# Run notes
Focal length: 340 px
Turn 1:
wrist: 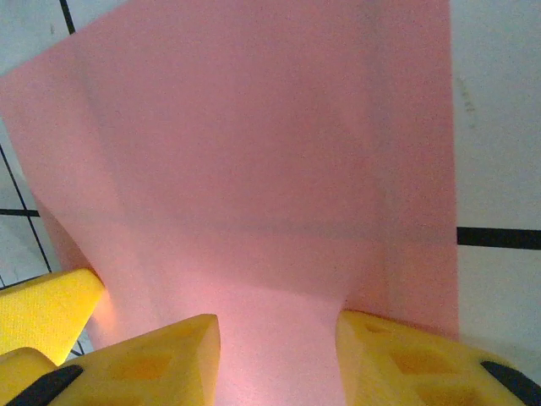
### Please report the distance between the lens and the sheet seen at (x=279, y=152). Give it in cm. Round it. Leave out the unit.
8

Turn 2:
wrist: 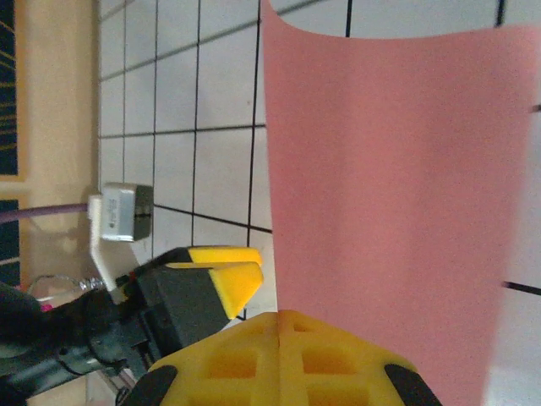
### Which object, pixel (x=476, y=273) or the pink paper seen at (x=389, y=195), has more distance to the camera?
pink paper seen at (x=389, y=195)

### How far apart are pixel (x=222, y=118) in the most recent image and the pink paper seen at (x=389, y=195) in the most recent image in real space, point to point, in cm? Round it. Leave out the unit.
20

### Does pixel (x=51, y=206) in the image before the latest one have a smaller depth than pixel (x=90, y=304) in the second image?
Yes.

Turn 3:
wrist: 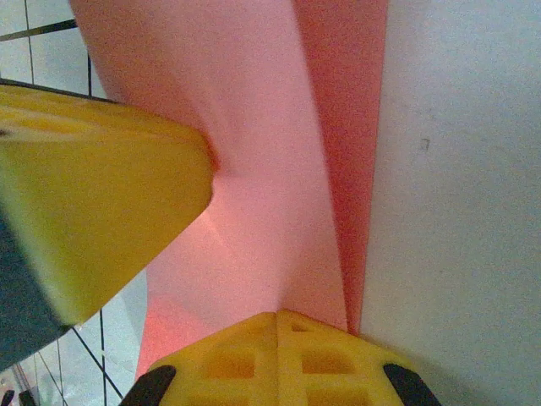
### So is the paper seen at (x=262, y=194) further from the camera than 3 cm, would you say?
Yes.

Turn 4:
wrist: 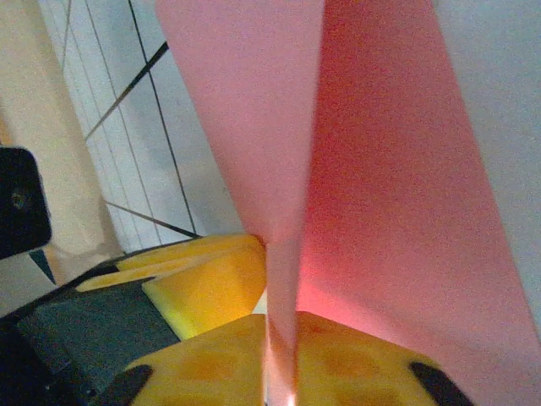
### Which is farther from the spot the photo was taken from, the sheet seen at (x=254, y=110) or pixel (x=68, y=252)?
pixel (x=68, y=252)

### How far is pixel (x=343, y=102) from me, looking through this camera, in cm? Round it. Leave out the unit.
8

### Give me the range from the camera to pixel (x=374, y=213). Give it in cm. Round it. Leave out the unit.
8

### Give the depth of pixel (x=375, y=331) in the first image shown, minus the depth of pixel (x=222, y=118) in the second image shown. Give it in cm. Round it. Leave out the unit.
-28

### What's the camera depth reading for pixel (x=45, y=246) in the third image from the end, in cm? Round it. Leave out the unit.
63

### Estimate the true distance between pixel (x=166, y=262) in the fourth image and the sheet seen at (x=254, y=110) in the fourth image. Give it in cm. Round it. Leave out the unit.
6

